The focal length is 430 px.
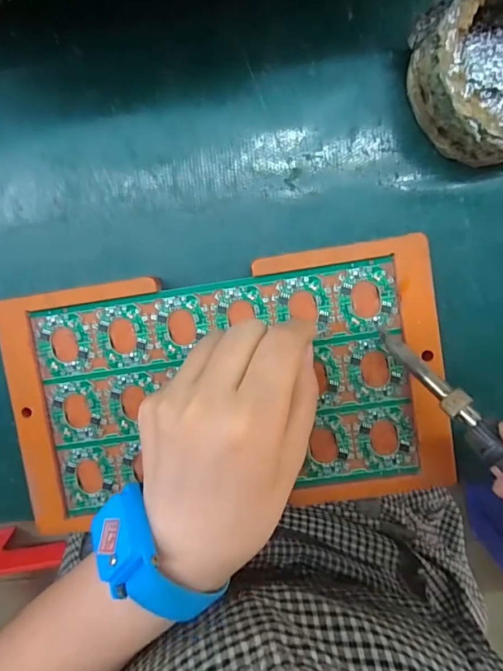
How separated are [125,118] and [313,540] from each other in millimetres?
332

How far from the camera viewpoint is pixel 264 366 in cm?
17.6

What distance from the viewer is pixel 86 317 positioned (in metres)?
0.241

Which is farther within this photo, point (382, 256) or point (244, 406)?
point (382, 256)

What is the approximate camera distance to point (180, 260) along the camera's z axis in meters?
0.248

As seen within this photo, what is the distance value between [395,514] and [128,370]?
0.906 feet

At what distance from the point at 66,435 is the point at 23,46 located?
22.3 cm

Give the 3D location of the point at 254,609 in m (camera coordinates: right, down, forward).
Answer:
(0.001, 0.128, 0.211)

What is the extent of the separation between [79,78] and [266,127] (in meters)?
0.109

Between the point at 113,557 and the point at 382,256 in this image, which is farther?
the point at 382,256

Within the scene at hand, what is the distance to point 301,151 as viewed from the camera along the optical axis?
0.777ft

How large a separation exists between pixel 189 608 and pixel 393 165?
0.794 feet

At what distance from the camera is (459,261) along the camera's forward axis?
0.796 ft

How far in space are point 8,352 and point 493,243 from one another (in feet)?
0.915

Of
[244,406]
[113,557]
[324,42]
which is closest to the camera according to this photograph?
[244,406]

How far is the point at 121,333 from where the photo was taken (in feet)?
0.798

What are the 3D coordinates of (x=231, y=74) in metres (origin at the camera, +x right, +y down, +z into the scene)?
(-0.011, -0.145, 0.231)

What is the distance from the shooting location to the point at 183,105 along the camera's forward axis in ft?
0.766

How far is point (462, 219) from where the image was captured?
0.783 feet

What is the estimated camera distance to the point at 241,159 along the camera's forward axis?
238 millimetres

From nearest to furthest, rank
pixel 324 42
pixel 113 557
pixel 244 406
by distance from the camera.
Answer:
pixel 244 406 < pixel 113 557 < pixel 324 42

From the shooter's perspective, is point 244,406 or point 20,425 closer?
point 244,406

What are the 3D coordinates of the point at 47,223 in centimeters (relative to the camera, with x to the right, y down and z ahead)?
(-11.9, -6.6, 24.5)
